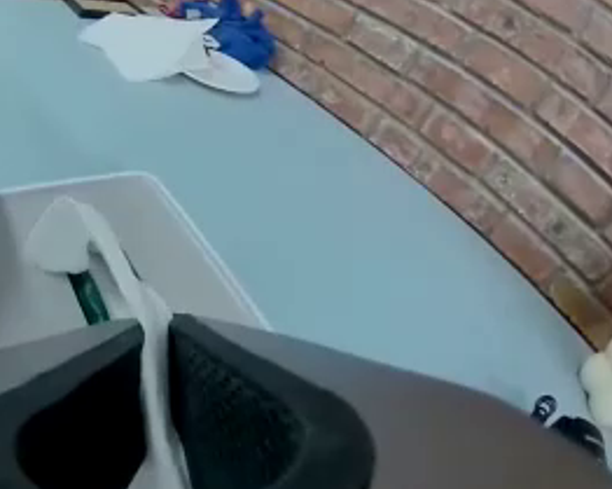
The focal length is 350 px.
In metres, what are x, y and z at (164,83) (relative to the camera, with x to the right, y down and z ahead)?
(-0.180, -0.212, 0.409)

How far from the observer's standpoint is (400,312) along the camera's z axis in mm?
355

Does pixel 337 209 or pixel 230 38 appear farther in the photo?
pixel 230 38

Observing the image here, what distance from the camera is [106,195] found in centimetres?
17.6

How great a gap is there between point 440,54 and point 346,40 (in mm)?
156

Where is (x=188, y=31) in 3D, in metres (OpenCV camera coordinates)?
(-0.157, -0.308, 0.432)

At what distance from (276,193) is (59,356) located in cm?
31.1

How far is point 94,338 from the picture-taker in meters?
0.092

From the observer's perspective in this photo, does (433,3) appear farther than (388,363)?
Yes

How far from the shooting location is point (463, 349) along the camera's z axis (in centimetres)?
36.9

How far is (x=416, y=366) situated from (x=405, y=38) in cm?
45.7

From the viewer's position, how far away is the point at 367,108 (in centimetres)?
58.5

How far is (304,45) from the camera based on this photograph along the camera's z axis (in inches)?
23.22

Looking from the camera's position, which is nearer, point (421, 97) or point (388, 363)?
point (388, 363)

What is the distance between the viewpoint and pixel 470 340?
15.17 inches

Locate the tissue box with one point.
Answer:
(202,253)

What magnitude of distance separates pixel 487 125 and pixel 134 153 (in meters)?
0.489

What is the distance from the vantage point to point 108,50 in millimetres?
380
